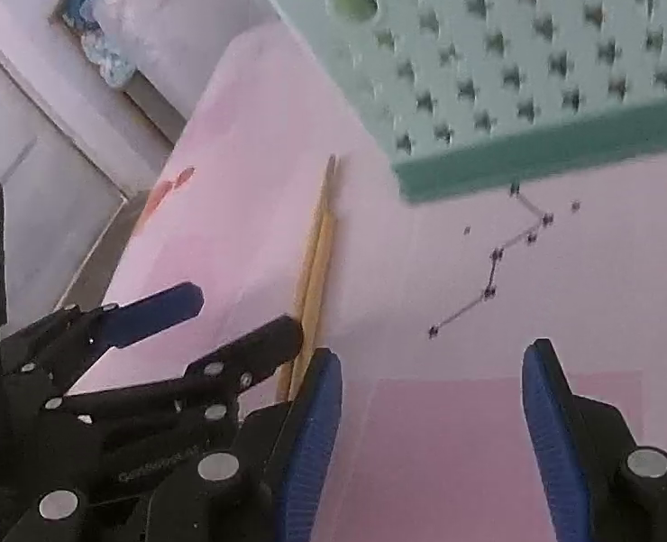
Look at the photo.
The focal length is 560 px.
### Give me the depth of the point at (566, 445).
Depth: 8.1 cm.

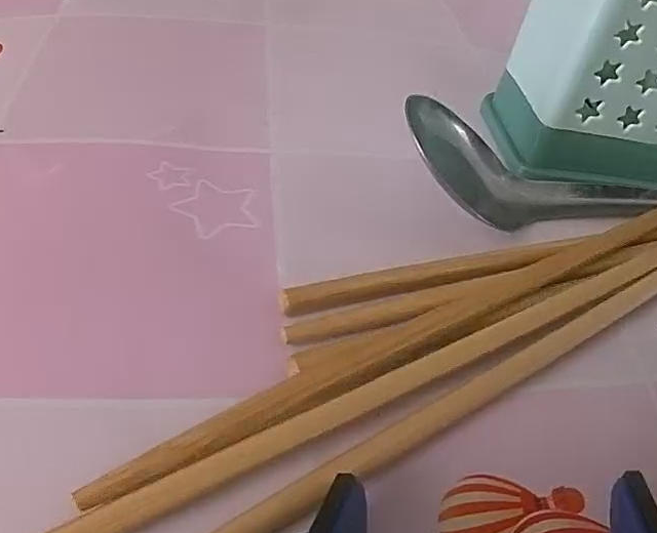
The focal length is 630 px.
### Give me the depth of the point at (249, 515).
Depth: 12.5 cm.

